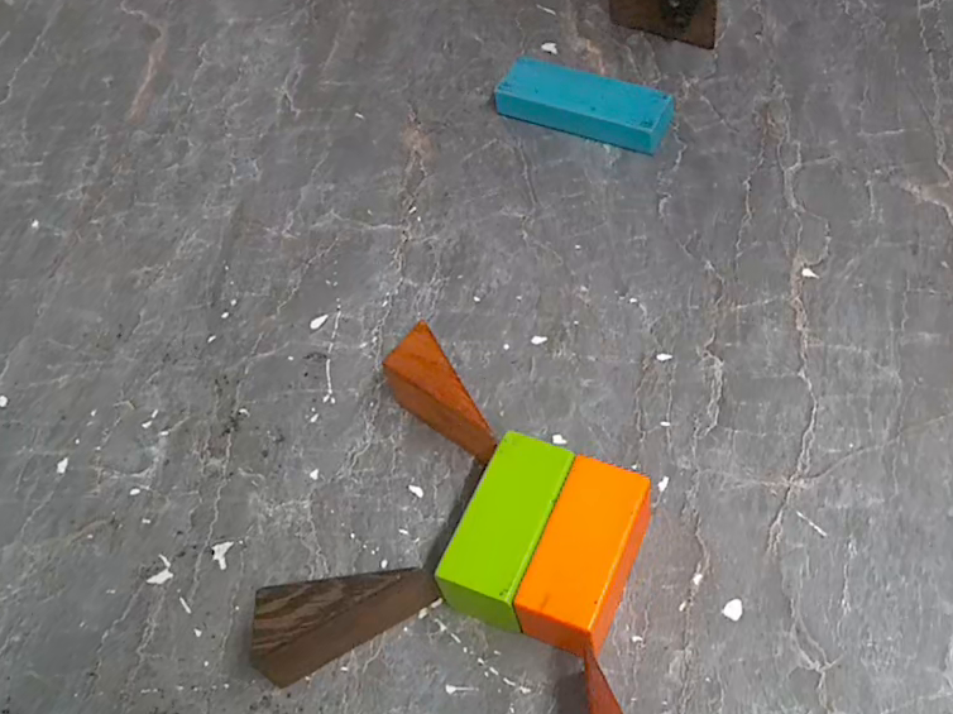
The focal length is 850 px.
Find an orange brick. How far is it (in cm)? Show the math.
Location: (568, 599)
Endpoints: (551, 643), (616, 468)
Size in pixels = √((616 - 551)² + (643 - 468)²) = 187 px
Physical size ≈ 6.3 cm
Depth = focal length · physical size / size in pixels = 850 · 6.3 / 187 = 28.6 cm
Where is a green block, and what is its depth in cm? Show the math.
Location: (517, 494)
Endpoints: (473, 615), (530, 437)
Size in pixels = √((530 - 473)² + (615 - 437)²) = 187 px
Physical size ≈ 6.5 cm
Depth = focal length · physical size / size in pixels = 850 · 6.5 / 187 = 29.5 cm
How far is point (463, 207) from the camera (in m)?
0.423
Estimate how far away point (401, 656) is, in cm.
31.3
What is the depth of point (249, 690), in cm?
31.1
